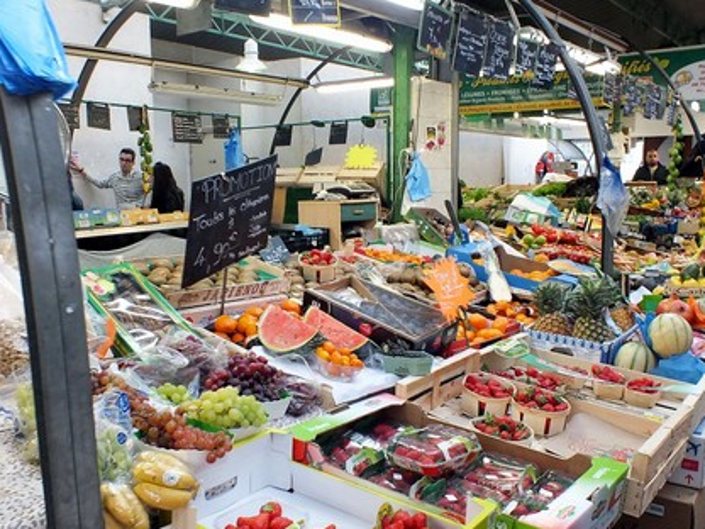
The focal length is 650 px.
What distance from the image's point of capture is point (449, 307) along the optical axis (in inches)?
154

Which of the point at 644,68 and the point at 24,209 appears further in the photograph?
the point at 644,68

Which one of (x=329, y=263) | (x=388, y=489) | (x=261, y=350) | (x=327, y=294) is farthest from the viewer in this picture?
(x=329, y=263)

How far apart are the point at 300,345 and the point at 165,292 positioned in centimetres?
89

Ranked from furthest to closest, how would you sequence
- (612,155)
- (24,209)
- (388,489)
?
1. (612,155)
2. (388,489)
3. (24,209)

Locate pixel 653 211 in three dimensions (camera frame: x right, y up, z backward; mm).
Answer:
(4342, 762, -9745)

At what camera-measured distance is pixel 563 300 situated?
13.1ft

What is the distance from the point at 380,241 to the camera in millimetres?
6103

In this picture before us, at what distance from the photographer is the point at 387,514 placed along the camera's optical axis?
1.80 m

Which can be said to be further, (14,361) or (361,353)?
(361,353)

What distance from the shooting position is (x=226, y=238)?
2974 millimetres

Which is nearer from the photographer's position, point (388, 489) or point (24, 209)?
point (24, 209)

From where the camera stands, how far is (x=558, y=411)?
9.26ft

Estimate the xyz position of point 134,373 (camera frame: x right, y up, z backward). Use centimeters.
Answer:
(-81, -41, -236)

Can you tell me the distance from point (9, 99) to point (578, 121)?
2139 centimetres

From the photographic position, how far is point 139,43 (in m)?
11.2

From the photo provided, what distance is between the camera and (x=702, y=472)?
279 centimetres

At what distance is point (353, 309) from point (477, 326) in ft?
2.98

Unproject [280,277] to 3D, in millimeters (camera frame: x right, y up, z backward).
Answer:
(-453, -82, -4059)

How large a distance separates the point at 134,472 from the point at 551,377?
2.11 meters

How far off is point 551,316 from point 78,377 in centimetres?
307

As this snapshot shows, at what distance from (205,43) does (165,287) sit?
1397cm

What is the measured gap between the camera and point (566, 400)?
9.69ft
